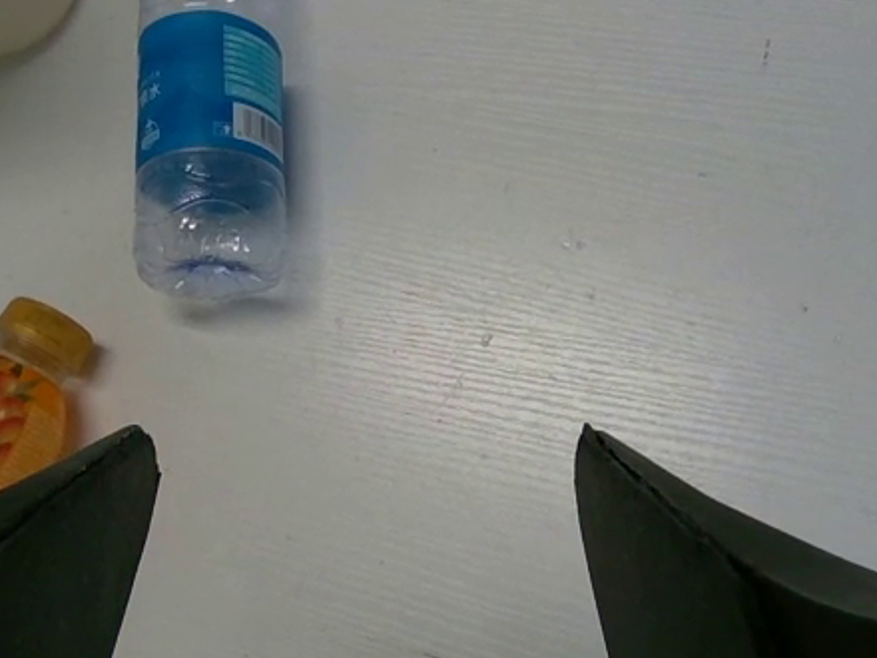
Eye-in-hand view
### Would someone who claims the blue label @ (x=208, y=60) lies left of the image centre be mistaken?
no

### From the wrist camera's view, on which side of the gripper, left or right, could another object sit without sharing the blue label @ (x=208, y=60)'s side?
right

